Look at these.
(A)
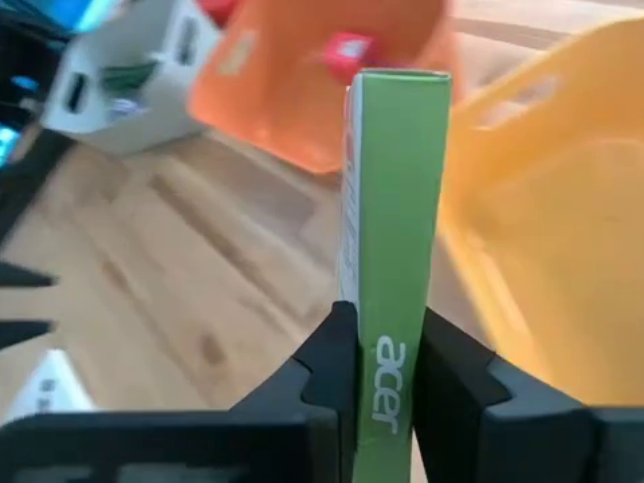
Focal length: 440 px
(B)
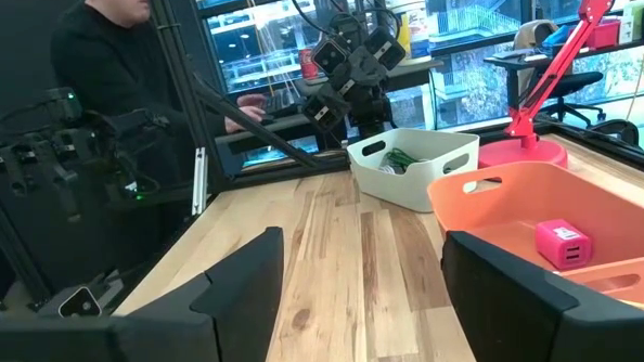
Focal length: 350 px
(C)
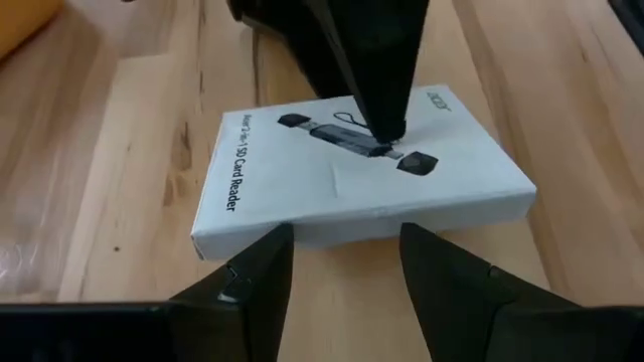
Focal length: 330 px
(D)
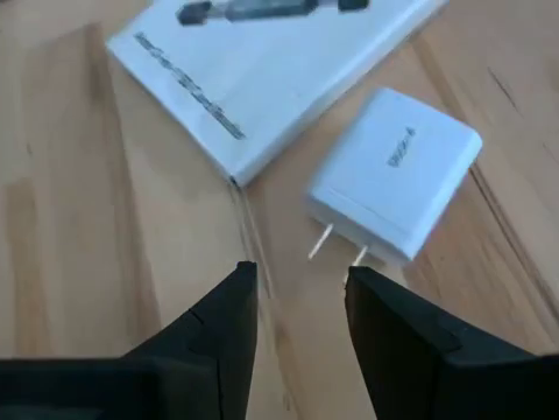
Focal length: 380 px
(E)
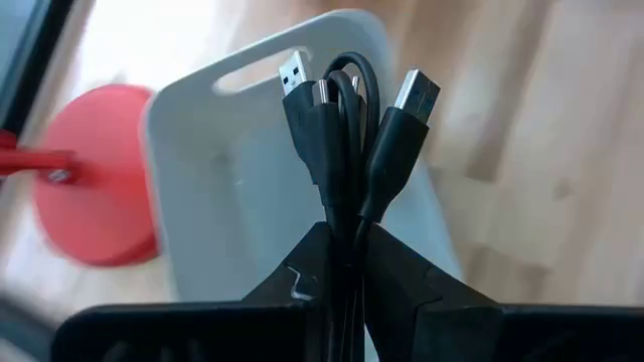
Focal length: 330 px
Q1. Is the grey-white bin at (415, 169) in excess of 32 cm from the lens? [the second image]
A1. Yes

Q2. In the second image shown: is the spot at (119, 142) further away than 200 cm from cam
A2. No

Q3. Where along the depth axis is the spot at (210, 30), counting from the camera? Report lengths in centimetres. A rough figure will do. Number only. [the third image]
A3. 21

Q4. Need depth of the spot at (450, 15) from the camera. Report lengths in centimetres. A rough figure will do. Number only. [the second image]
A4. 324

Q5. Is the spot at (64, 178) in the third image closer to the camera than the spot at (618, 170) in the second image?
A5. Yes

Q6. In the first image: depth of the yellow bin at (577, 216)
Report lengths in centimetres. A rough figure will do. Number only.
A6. 25

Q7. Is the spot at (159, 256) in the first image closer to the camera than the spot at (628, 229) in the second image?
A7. No

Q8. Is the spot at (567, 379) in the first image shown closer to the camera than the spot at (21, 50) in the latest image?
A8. Yes

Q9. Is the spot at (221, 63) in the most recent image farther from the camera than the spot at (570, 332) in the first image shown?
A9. No

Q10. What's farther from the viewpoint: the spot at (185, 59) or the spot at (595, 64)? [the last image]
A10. spot at (185, 59)

